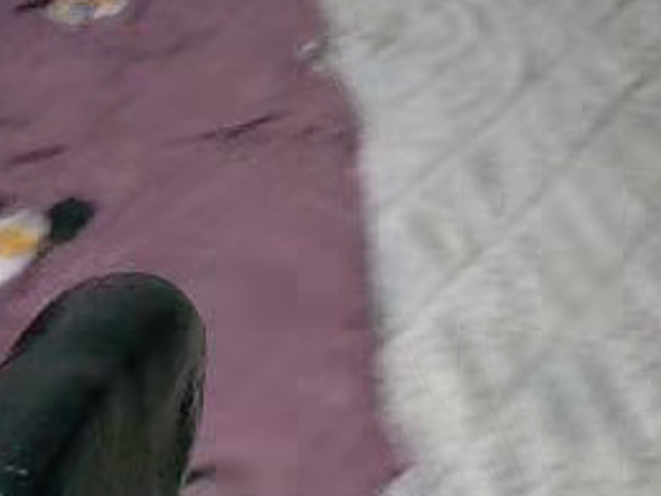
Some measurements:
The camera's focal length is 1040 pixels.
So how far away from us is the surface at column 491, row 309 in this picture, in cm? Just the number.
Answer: 65.1
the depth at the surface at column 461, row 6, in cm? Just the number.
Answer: 106.0
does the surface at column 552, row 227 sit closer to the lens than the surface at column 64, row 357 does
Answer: no
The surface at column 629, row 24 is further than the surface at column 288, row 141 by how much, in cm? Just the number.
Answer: 13.8
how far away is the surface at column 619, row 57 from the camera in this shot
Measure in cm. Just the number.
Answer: 91.0
